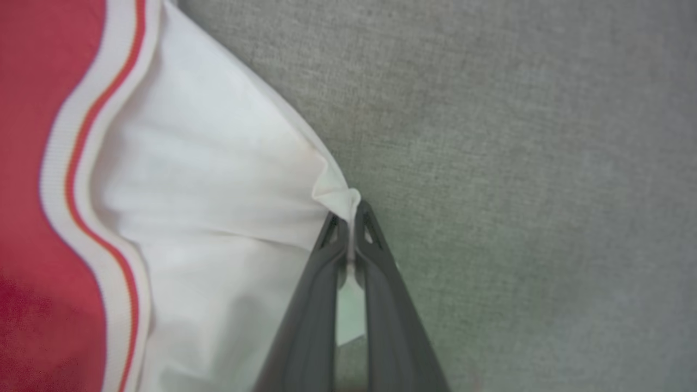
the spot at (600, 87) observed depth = 9.2 cm
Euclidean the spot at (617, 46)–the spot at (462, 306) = 11.3 cm
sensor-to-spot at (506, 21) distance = 8.4 cm
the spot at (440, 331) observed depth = 10.5 cm
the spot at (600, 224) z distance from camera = 10.2 cm
